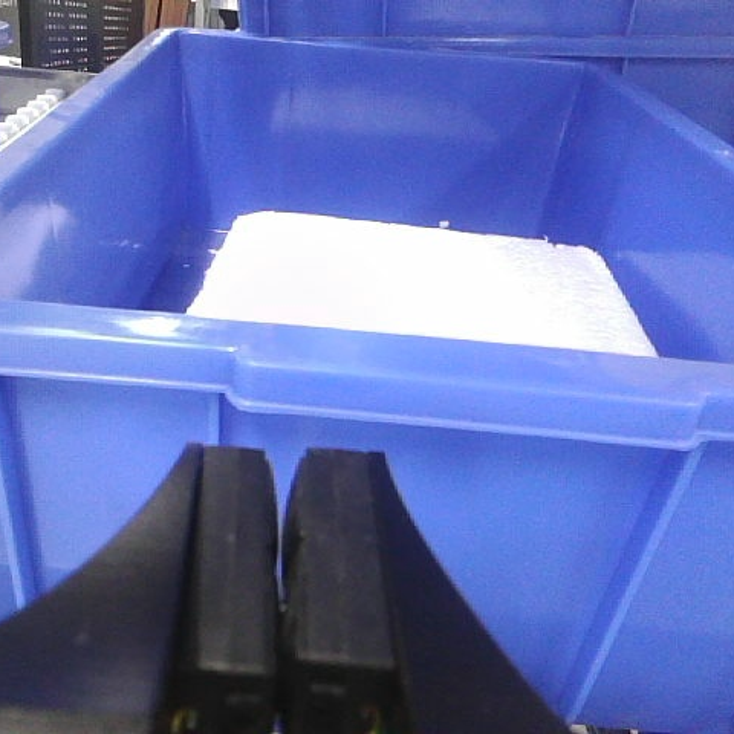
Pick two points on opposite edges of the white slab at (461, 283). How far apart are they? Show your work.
Actual size ≈ 24.0 cm
Edges: (212, 262), (625, 298)
Apparent size = √((625 − 212)² + (298 − 262)²) = 415 px
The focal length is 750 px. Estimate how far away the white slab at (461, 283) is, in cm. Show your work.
Distance = focal length × actual size ÷ apparent size = 750 × 24.0 ÷ 415 = 43.4 cm
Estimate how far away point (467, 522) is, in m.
0.229
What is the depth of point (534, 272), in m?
0.458
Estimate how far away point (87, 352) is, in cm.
19.3
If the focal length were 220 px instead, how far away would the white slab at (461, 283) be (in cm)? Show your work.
Distance = focal length × actual size ÷ apparent size = 220 × 24.0 ÷ 415 = 12.7 cm
